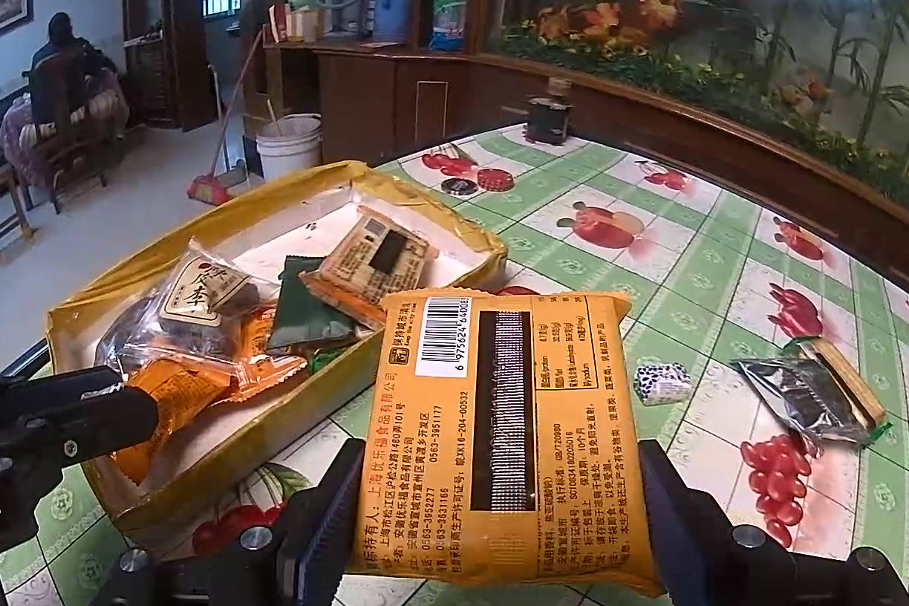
What's the camera's distance to the large orange snack packet located at column 501, row 463, in millimetres?
Answer:
around 105 millimeters
Tell me the width of the large orange snack packet located at column 501, row 463 in the real world. Answer in millimetres.
Answer:
around 67 millimeters
Please give distance of the large orange snack packet located at column 501, row 463 from the small candy located at column 658, row 383. Answer in millimetres.
Answer:
around 179 millimeters
So how far away from us is the small candy located at column 658, row 383 in this picture, in millimetres?
Answer:
around 258 millimeters
